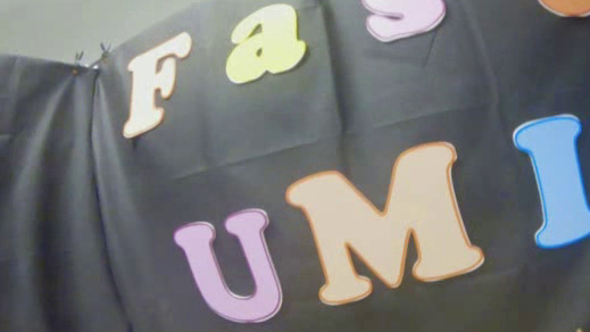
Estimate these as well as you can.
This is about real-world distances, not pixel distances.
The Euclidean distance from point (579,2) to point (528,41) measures 9 in.
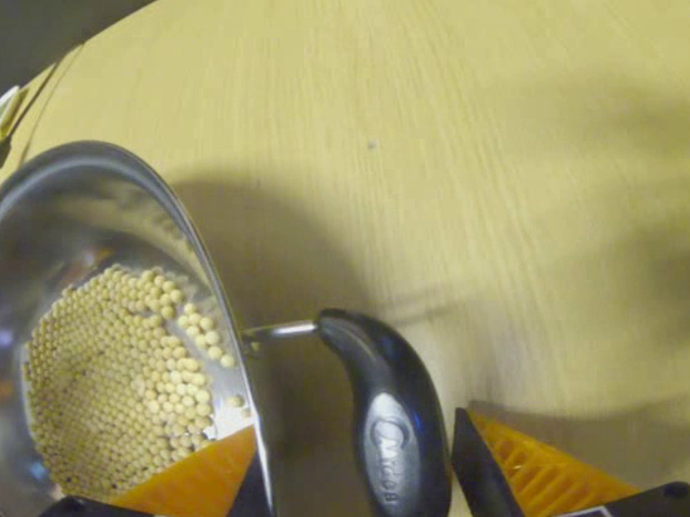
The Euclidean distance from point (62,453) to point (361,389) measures 10 in.
